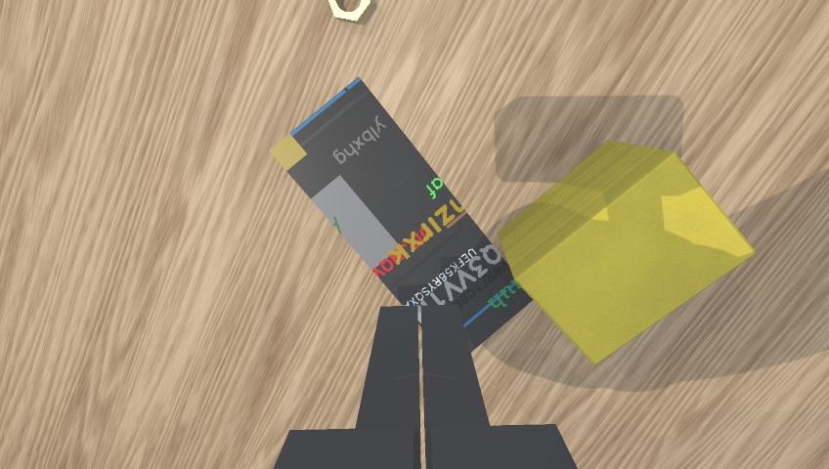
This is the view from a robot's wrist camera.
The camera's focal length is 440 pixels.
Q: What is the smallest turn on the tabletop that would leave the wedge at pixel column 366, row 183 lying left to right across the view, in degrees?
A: 51 degrees
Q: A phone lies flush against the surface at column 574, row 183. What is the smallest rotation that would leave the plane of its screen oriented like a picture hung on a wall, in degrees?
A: 0 degrees
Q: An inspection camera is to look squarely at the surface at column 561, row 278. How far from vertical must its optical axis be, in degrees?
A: 0 degrees
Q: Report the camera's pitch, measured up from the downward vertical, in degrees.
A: 16 degrees
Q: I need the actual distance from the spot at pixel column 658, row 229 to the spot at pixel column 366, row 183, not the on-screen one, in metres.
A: 0.12 metres
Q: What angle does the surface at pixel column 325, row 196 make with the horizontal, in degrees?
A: 15 degrees
